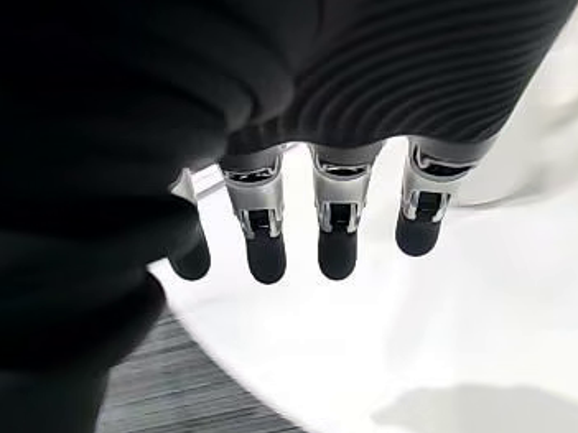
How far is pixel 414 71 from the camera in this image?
3.07 inches

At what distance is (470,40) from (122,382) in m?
0.88

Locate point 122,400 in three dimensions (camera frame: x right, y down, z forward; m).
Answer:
(-0.273, 0.302, 0.828)

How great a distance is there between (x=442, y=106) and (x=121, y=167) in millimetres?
54

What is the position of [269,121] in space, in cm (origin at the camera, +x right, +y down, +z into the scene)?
(-0.3, -1.5, 8.7)

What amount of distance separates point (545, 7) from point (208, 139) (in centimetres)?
4.6

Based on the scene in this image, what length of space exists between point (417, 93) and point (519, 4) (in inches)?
0.74

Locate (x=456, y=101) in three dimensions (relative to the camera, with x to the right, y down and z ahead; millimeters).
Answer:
(27, -18, 87)

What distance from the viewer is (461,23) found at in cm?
7.0

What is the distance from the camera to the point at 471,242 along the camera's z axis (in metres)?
0.31

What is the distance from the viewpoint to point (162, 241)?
2.58 inches

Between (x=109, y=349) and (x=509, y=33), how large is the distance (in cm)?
6.7

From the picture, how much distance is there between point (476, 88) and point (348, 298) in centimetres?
23.8

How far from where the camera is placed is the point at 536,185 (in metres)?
0.31

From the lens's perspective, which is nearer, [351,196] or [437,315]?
[351,196]

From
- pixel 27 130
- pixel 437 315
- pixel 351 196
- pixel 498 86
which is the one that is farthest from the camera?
pixel 437 315

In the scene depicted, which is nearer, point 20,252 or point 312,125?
point 20,252

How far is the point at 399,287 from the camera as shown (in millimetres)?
307

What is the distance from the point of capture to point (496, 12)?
0.228ft

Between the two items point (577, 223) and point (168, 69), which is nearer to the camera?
point (168, 69)

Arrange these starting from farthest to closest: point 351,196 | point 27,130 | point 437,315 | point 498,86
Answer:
point 437,315 > point 351,196 > point 498,86 > point 27,130

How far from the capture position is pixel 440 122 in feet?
0.31

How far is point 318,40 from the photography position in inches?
2.72
